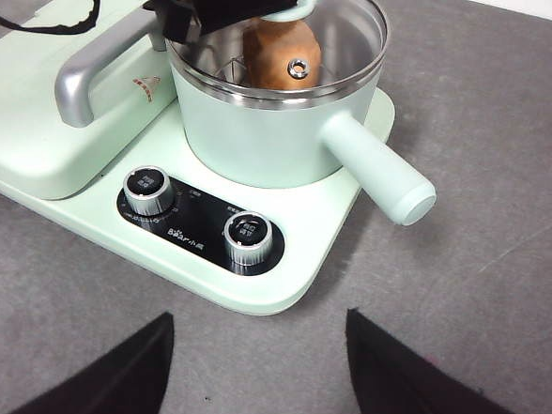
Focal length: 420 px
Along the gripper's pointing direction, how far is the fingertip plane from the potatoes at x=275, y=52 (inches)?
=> Estimated 8.6 in.
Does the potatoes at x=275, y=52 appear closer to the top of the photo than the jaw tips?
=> Yes.
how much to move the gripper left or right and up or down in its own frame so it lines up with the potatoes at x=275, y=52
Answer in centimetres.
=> It's 1.1 cm to the right and 7.7 cm up.
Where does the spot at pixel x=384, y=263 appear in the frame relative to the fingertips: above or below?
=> In the frame, the spot at pixel x=384, y=263 is above the fingertips.
